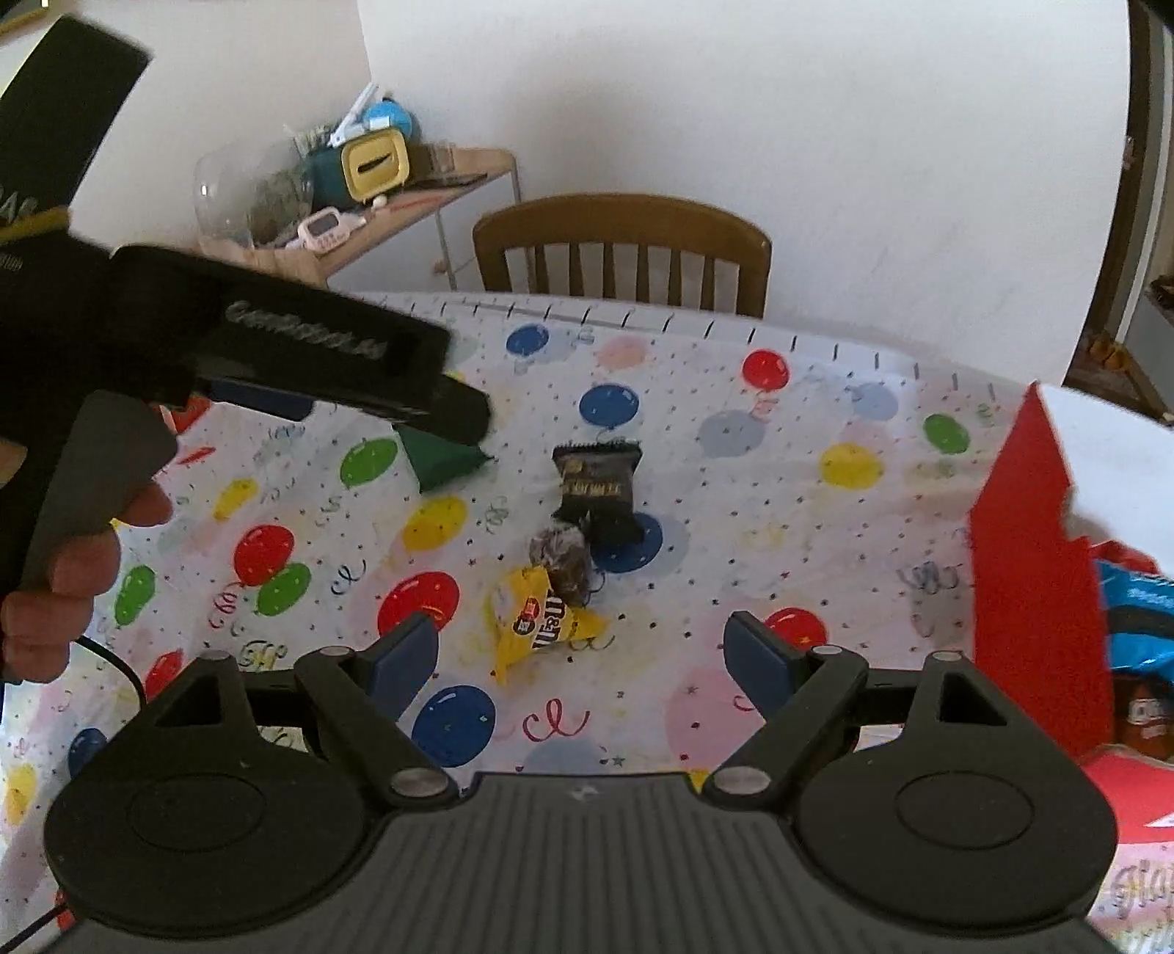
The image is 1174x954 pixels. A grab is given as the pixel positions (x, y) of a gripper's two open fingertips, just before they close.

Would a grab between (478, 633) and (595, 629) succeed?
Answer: Yes

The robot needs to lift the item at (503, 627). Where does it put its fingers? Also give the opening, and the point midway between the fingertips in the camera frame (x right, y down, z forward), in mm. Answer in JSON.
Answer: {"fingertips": [[475, 627], [597, 618]], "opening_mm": 61, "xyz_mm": [-22, 66, 264]}

